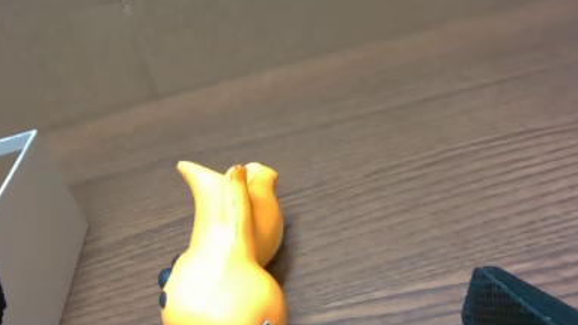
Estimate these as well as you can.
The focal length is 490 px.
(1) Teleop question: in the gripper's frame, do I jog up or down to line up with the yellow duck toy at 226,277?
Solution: down
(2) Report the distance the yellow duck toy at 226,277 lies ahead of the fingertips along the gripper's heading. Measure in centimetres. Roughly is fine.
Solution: 13
